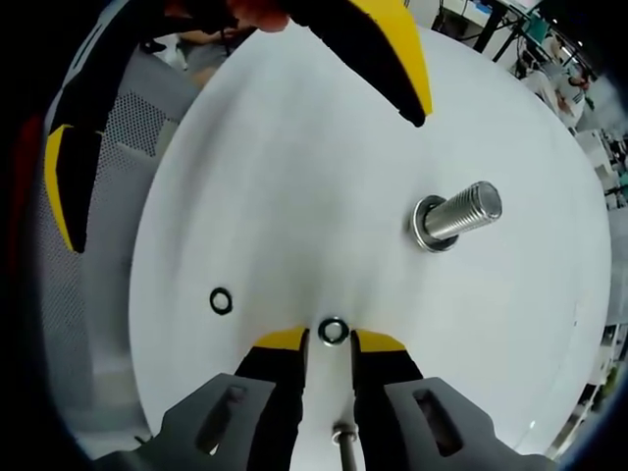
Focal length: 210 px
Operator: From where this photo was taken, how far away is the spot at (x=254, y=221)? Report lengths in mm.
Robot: approximately 136 mm
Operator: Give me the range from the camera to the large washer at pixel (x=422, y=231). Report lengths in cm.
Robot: approximately 11.9 cm
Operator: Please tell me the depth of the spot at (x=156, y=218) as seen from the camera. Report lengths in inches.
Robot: approximately 5.5 in
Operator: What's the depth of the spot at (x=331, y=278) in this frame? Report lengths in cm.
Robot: approximately 13.0 cm
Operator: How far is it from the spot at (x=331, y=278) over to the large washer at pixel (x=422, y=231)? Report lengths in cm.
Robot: approximately 6.5 cm
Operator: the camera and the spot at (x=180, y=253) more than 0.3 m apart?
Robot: no
